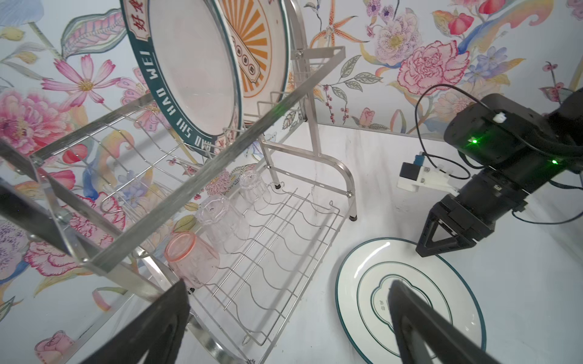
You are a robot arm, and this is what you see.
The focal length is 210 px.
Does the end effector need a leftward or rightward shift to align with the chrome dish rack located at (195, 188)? Left, that's it.
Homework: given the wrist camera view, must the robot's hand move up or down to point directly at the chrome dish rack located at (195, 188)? Nudge it up.
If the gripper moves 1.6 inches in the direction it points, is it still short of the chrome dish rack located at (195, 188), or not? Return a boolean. true
